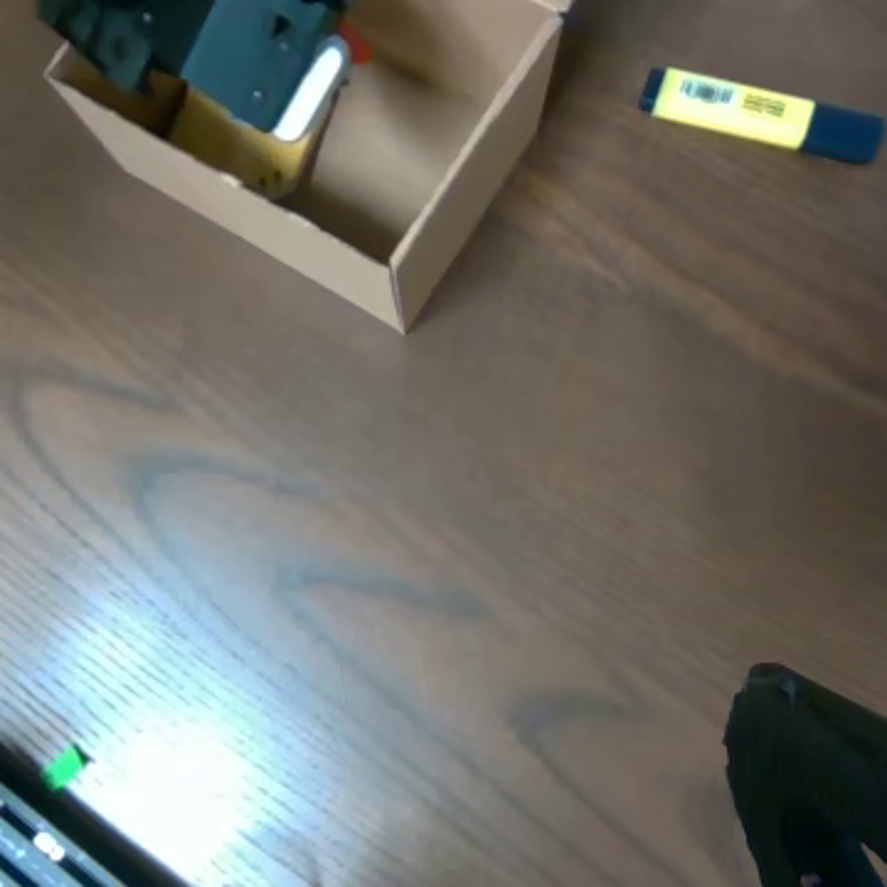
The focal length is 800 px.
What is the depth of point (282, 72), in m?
0.298
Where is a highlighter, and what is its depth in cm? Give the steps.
Location: (814, 126)
Edges: (646, 87), (881, 144)
Size in the image = √((881 − 646)² + (144 − 87)²) = 242 px
Physical size ≈ 11.6 cm
Distance from the camera = focal length × physical size / size in the image = 800 × 11.6 / 242 = 38.3 cm
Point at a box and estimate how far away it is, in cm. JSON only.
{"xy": [429, 134], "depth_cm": 43.9}
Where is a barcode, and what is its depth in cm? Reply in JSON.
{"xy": [715, 94], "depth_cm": 40.9}
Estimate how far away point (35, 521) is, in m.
0.441
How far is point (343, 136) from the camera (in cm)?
44.5
